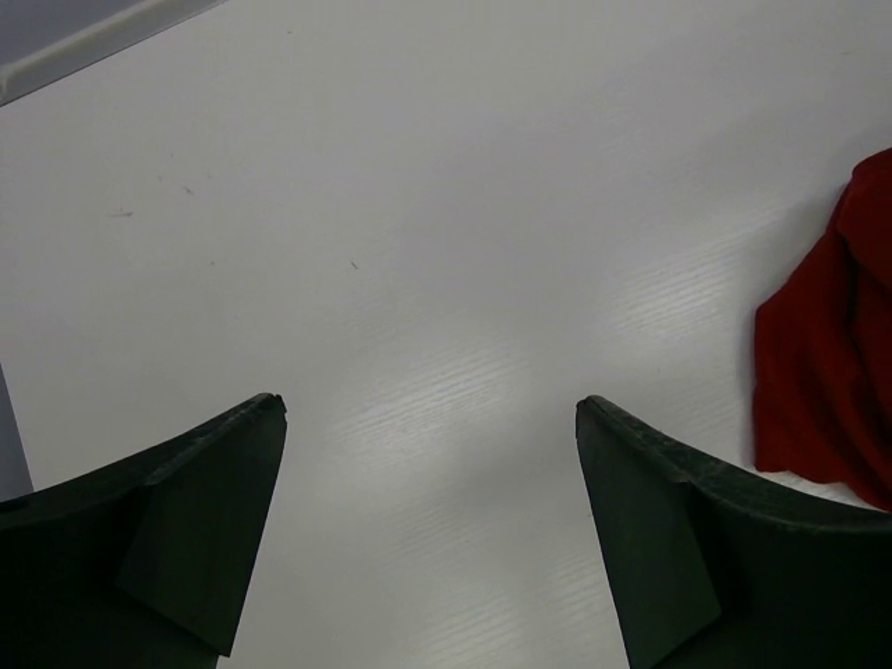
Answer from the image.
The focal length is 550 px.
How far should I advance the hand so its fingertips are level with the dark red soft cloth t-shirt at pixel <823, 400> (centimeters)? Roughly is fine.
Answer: Roughly 9 cm.
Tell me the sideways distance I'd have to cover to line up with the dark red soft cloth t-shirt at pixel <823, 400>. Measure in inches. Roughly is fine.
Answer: Right by 9 in.
